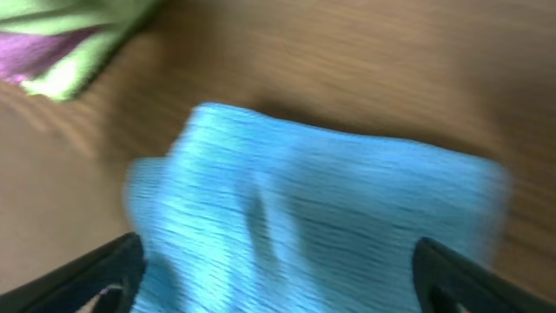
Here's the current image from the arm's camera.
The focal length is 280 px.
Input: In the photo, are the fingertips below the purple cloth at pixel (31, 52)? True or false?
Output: True.
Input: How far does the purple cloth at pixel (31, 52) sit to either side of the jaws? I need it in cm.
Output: Probably 18.4cm to the left.
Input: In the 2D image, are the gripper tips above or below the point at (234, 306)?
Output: The gripper tips appear above the point at (234, 306) in the 2D image.
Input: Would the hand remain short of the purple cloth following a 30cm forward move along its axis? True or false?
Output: False
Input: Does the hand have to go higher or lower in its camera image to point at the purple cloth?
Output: Needs to go up.
